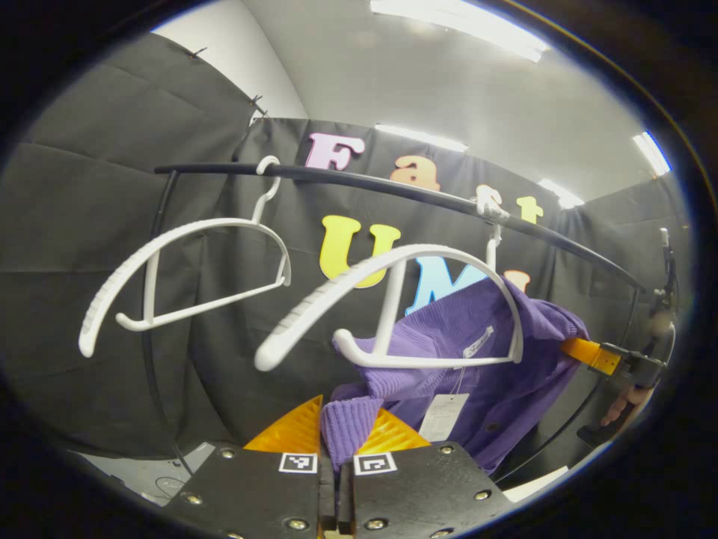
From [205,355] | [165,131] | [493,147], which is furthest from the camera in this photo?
[493,147]

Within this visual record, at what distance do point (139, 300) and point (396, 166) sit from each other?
4.393 ft

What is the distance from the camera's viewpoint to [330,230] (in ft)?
3.320

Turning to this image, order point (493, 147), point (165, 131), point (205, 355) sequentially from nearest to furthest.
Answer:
1. point (165, 131)
2. point (205, 355)
3. point (493, 147)

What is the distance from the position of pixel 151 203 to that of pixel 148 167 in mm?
171

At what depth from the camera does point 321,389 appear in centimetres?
88.2

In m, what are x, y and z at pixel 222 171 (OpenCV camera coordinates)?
(-0.199, -0.171, 0.287)

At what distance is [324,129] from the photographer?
1.107 metres

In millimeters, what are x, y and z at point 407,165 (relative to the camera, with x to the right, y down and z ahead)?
(264, -608, 1113)

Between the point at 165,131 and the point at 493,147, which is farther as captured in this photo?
the point at 493,147

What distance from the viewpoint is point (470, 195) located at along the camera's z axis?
1111 mm

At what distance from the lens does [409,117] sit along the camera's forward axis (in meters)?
2.357

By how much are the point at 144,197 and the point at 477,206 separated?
100.6 centimetres

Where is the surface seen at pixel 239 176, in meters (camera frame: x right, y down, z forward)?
(-0.568, -0.526, 0.981)

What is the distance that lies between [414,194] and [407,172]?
3.129 feet

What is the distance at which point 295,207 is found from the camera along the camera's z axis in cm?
102.3

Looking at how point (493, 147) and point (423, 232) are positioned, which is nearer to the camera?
point (423, 232)

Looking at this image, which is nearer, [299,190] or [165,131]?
[165,131]

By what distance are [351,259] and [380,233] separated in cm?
17.8

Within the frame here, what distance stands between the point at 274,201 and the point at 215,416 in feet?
4.247

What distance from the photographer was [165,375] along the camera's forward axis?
0.652m

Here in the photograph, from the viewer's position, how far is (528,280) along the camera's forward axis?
2.900 feet

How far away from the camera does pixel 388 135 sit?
1.135 metres
